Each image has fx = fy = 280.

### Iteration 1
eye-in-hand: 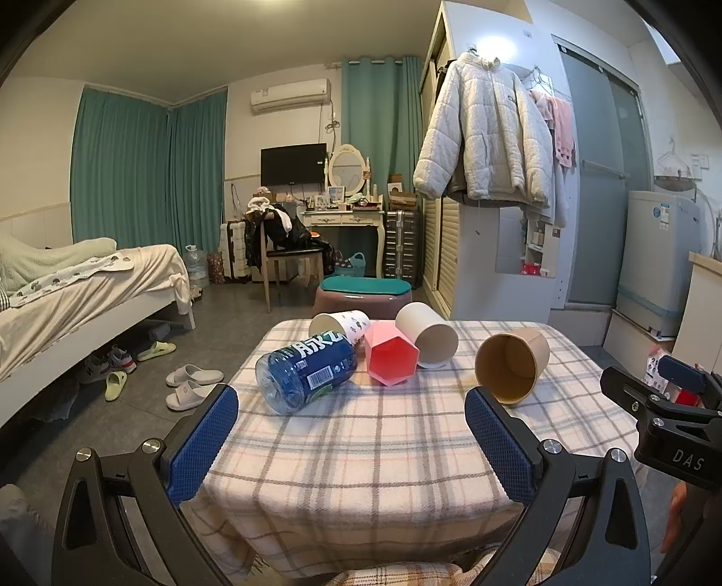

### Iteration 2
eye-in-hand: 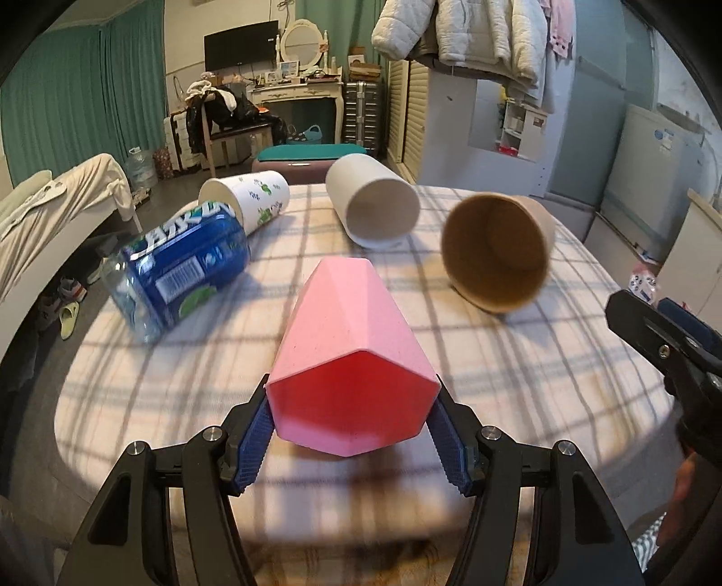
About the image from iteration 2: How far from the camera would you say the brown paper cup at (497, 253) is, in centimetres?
23.6 cm
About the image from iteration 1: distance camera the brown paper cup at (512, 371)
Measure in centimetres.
34.7 cm
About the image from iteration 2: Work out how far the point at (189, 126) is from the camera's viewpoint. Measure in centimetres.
126.5 cm
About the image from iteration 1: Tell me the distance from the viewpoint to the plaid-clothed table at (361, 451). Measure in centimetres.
24.3 cm
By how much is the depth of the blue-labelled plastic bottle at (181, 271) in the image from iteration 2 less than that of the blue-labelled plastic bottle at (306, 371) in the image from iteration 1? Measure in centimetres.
12.7 cm
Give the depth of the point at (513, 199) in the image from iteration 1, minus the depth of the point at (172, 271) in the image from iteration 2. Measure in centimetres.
83.8 cm
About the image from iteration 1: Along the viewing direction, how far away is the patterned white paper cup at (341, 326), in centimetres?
37.9 cm
